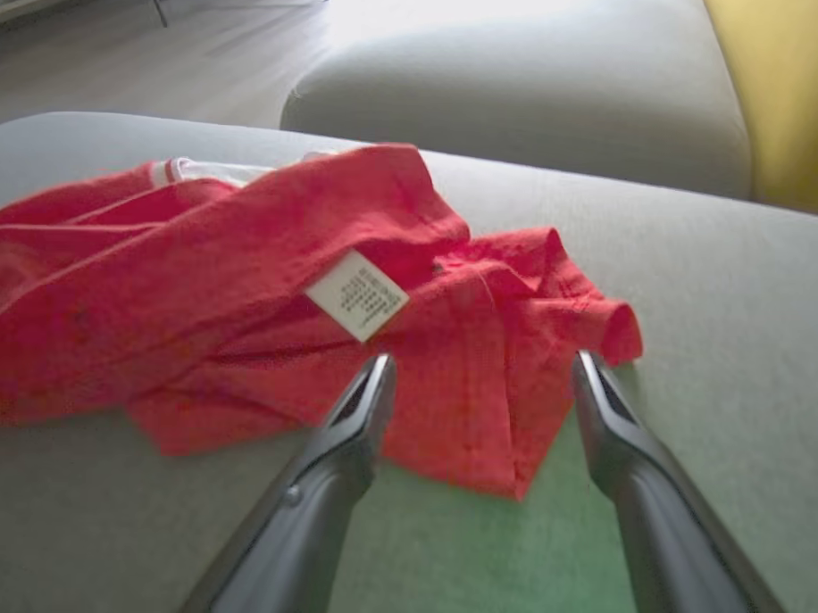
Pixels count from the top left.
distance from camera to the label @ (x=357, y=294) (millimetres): 159
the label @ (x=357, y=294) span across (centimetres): 2.8
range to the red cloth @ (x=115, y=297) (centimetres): 15.3
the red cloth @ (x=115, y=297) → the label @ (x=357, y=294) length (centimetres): 8.5
